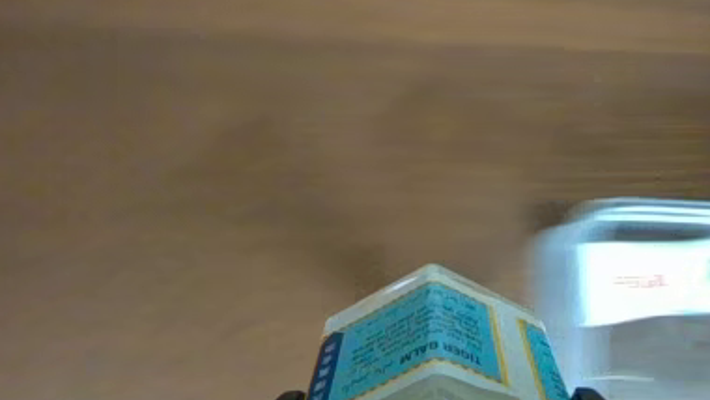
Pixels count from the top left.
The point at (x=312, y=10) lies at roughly 15 inches from the camera.
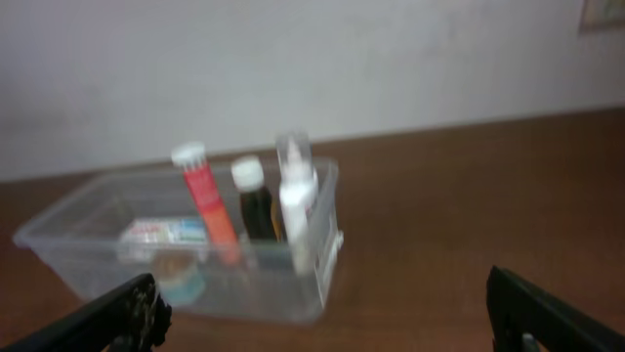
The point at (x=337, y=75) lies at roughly 23 inches from the camera.
